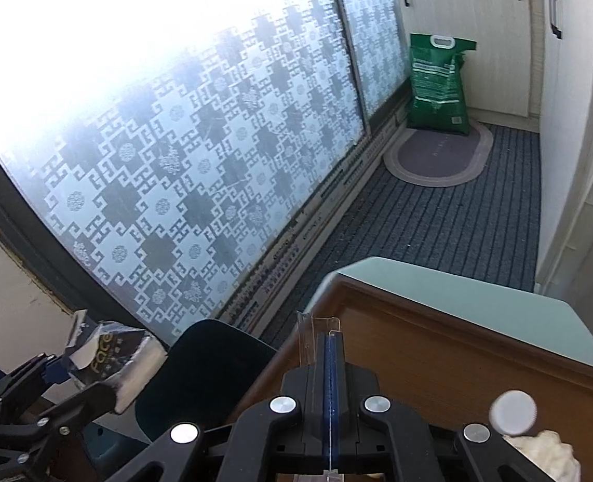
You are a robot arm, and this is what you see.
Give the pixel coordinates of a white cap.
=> <513, 412>
